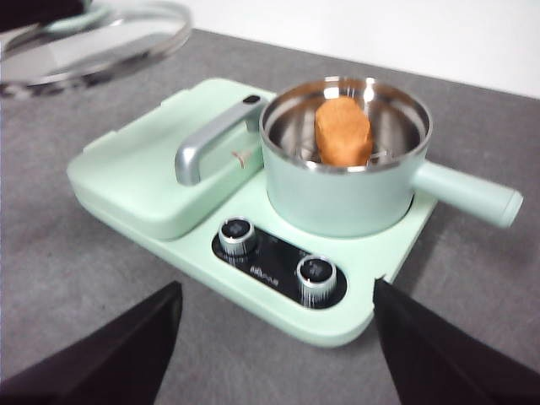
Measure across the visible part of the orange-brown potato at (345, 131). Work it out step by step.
Physical span ≈ 5.3 cm
Opposite edges: (314, 136), (370, 128)
Span in the image = √((370 - 314)² + (136 - 128)²) = 57 px
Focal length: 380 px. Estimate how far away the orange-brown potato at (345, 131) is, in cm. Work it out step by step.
Depth = focal length · physical span / span in the image = 380 · 5.3 / 57 = 35.3 cm
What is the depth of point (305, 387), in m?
0.317
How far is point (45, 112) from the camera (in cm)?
68.1
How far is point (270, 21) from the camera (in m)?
0.831
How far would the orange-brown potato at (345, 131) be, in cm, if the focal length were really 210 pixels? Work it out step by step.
Depth = focal length · physical span / span in the image = 210 · 5.3 / 57 = 19.5 cm
